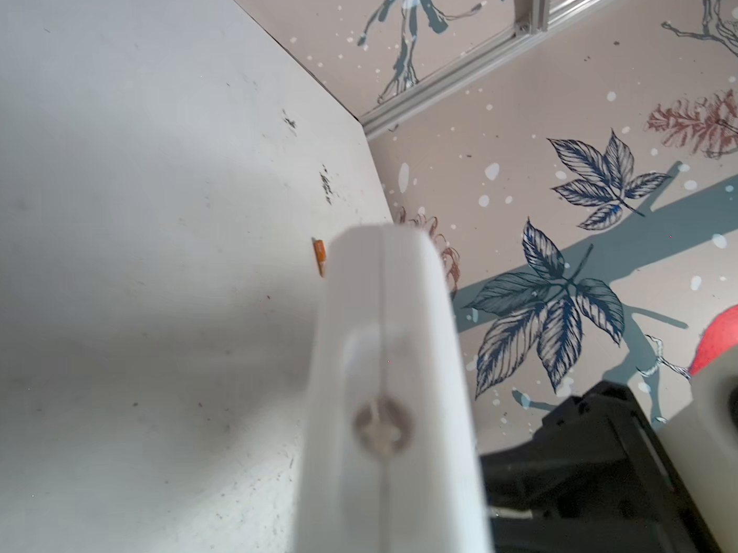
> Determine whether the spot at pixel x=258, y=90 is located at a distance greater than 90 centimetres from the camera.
No
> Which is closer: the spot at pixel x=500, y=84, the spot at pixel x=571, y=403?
spot at pixel x=571, y=403
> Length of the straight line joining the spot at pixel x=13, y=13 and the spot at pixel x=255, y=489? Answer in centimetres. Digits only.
30.6
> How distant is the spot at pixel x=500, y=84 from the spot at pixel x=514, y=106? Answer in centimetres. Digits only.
5.8
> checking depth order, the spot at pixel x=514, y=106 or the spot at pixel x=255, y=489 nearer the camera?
spot at pixel x=255, y=489
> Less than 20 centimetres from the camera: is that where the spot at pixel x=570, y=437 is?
Yes
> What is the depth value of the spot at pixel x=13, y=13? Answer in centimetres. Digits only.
21.8
